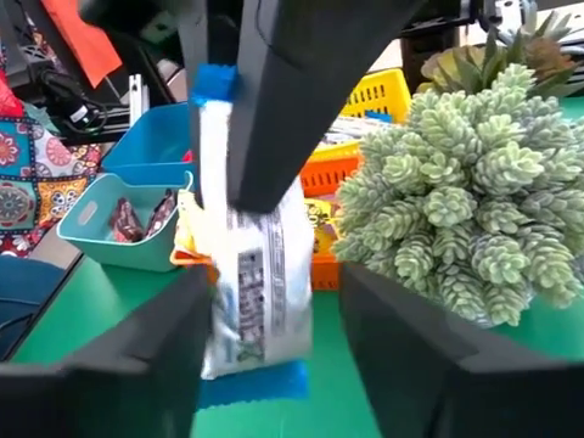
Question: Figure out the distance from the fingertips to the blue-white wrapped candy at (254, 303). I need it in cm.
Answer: 1.1 centimeters.

